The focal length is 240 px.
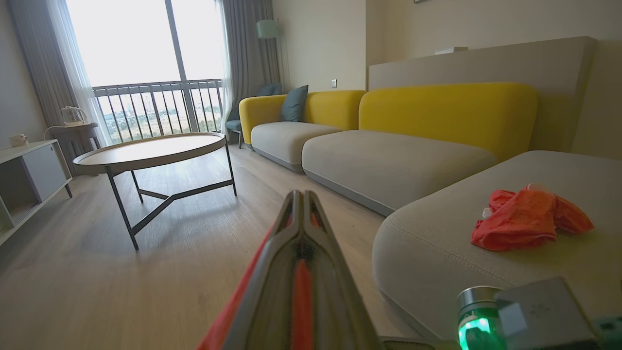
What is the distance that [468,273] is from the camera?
0.475 meters

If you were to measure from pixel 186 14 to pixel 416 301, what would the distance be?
381.4 cm

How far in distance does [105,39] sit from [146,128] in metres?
1.065

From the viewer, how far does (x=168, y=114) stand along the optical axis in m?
3.157

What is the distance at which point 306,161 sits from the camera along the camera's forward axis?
1.786 meters

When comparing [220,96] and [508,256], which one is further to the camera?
[220,96]

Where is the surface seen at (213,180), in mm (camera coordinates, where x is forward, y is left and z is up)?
(2017, 808, -105)

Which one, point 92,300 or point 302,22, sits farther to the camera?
point 302,22

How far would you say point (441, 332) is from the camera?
541mm

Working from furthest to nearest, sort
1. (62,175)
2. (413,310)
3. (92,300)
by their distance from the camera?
(62,175), (92,300), (413,310)

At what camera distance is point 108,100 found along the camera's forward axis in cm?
275.6

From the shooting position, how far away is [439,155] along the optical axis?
1075 millimetres

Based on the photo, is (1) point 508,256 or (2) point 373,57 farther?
(2) point 373,57

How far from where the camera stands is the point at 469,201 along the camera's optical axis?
64.0cm

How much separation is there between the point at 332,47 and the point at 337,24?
229mm

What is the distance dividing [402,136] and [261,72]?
265.8 centimetres

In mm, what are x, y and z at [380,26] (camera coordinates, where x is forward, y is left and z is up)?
(2213, -673, 1327)

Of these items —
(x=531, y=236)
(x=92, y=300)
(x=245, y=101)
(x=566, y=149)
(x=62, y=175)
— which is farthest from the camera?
(x=245, y=101)

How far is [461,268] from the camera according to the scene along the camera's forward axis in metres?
0.488

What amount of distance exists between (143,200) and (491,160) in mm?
2184

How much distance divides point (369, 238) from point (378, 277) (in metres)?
0.420

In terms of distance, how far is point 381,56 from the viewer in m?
2.299

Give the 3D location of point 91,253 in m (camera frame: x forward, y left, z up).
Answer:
(1.175, 1.109, -0.437)
